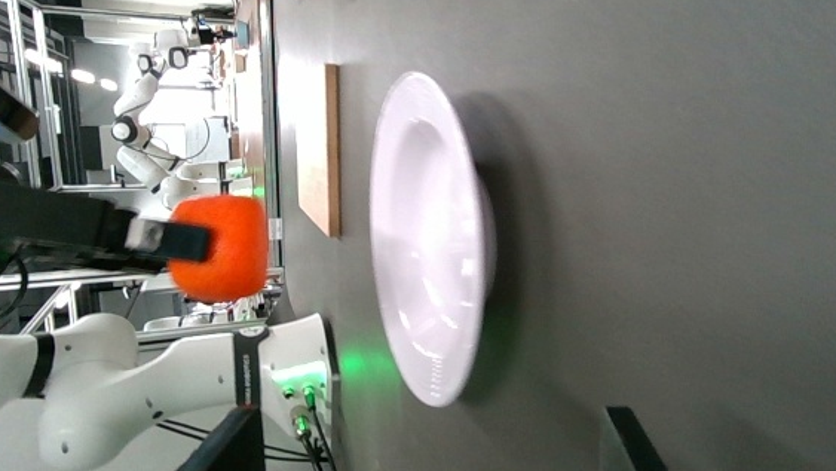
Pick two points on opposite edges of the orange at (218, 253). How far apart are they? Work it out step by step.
Actual size ~ 9.0 cm
Edges: (218, 195), (218, 302)
Size in the image = 302 - 195 = 107 px
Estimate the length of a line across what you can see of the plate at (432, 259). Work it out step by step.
Actual size ~ 20.1 cm
Edges: (424, 74), (440, 406)
Size in the image = sqrt((440 - 424)**2 + (406 - 74)**2) = 332 px
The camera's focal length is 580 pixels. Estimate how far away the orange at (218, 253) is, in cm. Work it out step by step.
Distance = focal length * actual size / size in the image = 580 * 9.0 / 107 = 48.8 cm
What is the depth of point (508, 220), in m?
0.334
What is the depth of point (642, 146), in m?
0.228
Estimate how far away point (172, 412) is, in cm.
84.0
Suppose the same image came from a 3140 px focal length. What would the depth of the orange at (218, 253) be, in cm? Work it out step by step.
Distance = focal length * actual size / size in the image = 3140 * 9.0 / 107 = 264.1 cm
